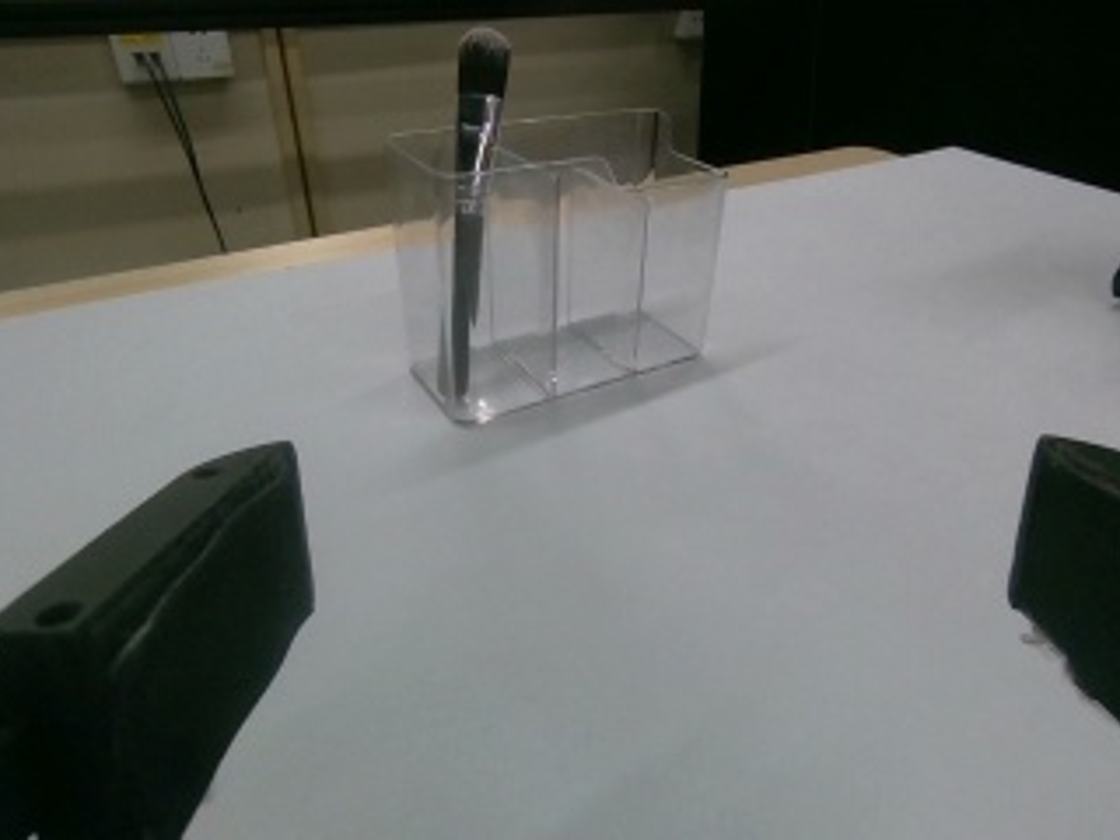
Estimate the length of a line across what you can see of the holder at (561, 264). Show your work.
Actual size ≈ 13.1 cm
Edge pixels: (402, 281), (716, 251)
Size in pixels = √((716 - 402)² + (281 - 251)²) = 315 px
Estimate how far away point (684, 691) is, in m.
0.204
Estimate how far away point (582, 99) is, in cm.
174.8
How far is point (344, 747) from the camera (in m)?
0.187
